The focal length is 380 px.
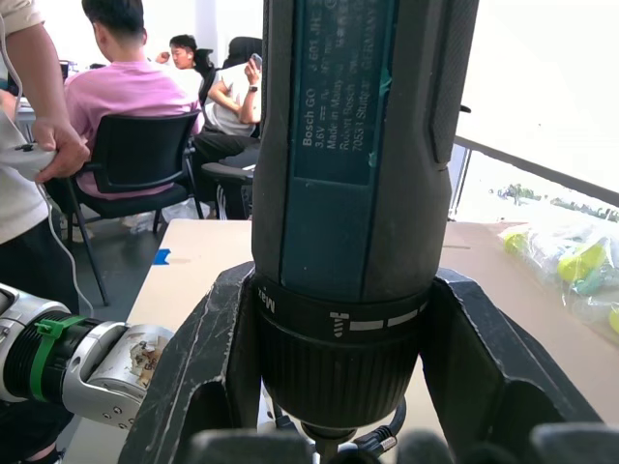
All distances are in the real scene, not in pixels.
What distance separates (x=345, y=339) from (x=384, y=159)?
0.033 metres

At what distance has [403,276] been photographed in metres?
0.067

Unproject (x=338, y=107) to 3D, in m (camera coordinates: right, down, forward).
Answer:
(0.004, -0.019, 0.060)

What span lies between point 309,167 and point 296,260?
1.6 centimetres

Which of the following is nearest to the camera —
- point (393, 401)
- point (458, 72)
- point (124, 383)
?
point (458, 72)

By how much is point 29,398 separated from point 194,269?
0.264 m

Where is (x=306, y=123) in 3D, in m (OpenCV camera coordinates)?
(-0.001, -0.017, 0.061)

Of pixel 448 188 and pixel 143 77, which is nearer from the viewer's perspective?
pixel 448 188

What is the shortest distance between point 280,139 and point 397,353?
0.152 ft

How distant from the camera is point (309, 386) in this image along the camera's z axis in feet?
0.252

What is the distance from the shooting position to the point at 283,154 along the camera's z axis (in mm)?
63

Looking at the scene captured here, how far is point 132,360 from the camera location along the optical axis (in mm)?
232

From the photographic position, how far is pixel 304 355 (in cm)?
7.3

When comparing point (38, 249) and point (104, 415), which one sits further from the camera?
point (38, 249)

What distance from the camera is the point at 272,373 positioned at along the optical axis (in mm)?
81

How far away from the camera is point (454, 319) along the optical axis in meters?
0.070

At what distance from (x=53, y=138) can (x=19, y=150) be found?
0.050 meters

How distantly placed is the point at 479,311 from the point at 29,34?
0.816 metres

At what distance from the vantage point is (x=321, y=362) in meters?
0.073

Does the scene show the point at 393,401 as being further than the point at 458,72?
Yes

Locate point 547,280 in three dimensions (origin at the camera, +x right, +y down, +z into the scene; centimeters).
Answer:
(32.6, 6.9, 51.7)

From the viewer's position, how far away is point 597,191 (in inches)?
35.57

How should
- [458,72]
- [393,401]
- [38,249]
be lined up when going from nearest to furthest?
[458,72], [393,401], [38,249]
